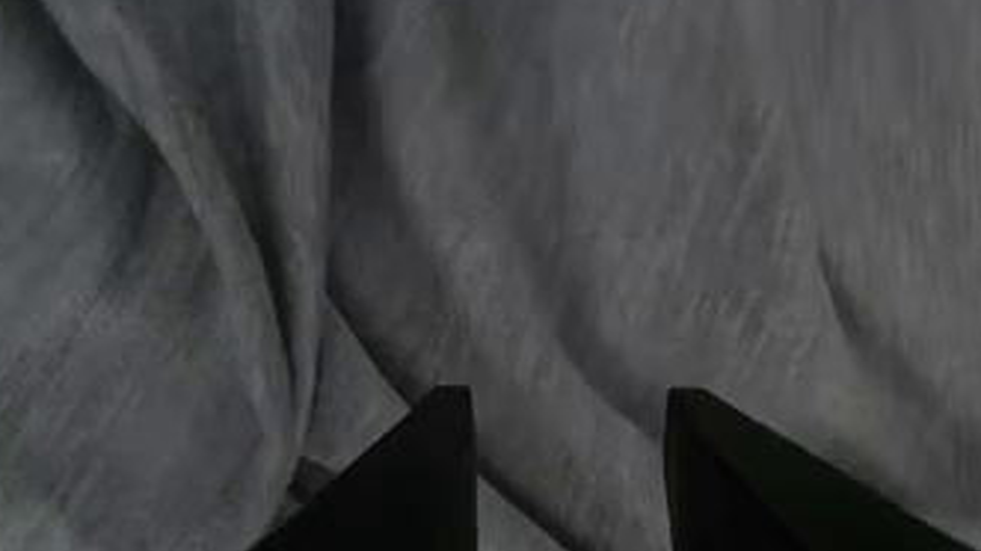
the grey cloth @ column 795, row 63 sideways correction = 1.5 inches right
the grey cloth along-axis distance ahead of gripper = 2.2 inches
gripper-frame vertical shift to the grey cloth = 1.2 inches up
